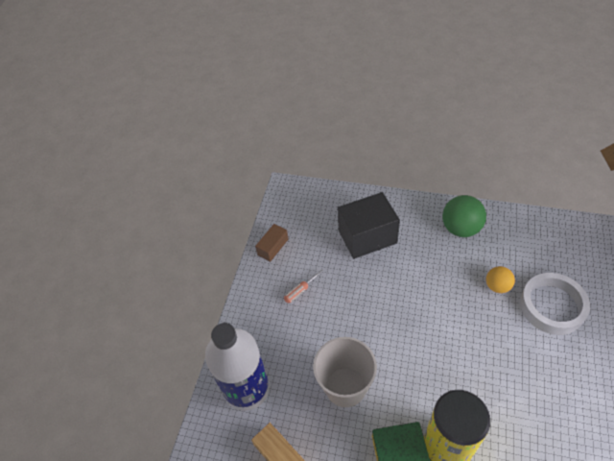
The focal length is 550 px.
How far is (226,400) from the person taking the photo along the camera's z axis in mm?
776

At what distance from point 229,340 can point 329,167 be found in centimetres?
173.9

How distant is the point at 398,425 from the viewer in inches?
28.89

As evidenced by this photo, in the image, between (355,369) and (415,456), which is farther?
(355,369)

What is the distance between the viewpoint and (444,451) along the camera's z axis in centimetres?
66.8

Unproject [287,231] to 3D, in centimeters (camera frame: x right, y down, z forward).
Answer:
(-3.4, 0.2, 94.6)

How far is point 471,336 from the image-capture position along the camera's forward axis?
0.832 metres

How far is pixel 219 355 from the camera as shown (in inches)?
26.69

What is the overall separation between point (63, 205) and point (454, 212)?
1910mm

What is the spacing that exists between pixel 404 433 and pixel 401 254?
0.308 metres

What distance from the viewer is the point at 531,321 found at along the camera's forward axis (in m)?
0.834

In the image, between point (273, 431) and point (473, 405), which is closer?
point (473, 405)

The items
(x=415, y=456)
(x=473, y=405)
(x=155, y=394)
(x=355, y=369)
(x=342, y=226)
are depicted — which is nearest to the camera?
(x=473, y=405)

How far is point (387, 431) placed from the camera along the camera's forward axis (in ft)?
2.397

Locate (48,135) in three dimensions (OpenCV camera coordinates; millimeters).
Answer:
(-1224, -447, 2588)

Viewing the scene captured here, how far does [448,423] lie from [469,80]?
2.274 metres

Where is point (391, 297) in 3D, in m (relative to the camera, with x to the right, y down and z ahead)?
(0.137, 0.108, 0.882)

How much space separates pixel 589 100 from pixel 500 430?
85.92 inches

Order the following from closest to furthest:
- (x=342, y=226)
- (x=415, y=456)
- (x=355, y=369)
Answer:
1. (x=415, y=456)
2. (x=355, y=369)
3. (x=342, y=226)

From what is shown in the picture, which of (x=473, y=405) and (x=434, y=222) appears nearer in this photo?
(x=473, y=405)

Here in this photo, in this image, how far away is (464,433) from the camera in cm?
63.1

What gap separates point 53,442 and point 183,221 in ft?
2.992

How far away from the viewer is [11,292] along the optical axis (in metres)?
2.071
